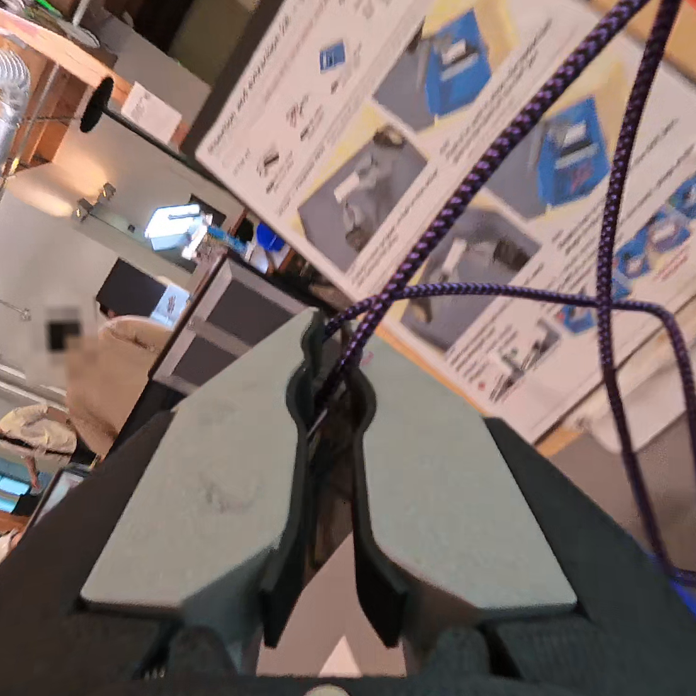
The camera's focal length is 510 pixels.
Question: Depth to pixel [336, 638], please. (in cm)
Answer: I'd estimate 72.4 centimetres.

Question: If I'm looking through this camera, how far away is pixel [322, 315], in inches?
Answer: About 5.2 inches from the camera.

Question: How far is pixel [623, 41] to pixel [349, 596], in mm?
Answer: It's about 725 millimetres.

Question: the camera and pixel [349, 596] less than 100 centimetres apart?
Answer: Yes.

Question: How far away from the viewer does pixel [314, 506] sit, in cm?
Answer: I'd say 233.4 centimetres.

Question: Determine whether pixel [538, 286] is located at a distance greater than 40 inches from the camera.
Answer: No.

